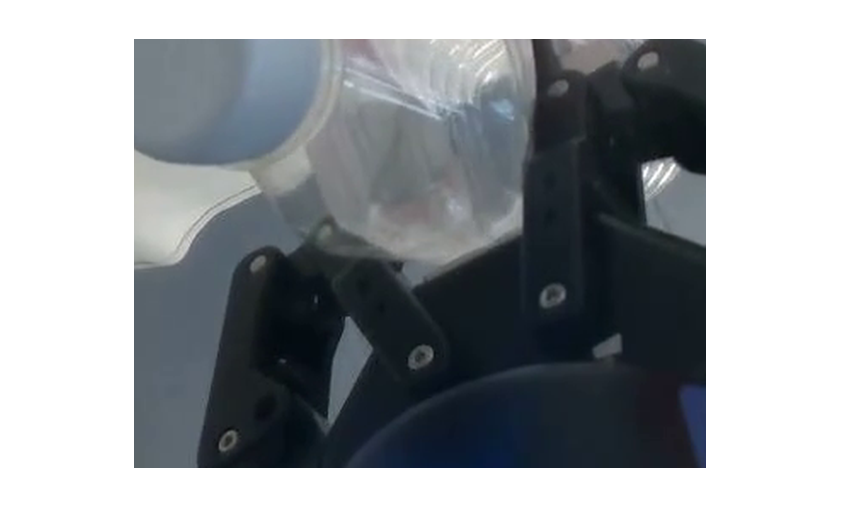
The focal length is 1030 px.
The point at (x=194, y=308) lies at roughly 1.39 metres from the camera.
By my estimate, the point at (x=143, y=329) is 1.41 metres from the camera.
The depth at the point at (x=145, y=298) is 1.41 metres.
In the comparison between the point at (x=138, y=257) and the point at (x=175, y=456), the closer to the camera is the point at (x=138, y=257).
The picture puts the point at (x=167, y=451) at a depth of 1.40 metres.
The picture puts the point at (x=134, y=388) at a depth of 1.41 metres.
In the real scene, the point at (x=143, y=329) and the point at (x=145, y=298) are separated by 0.04 metres, point to point.
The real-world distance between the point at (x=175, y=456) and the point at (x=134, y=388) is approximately 0.11 metres.
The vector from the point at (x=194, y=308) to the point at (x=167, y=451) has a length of 0.20 metres.
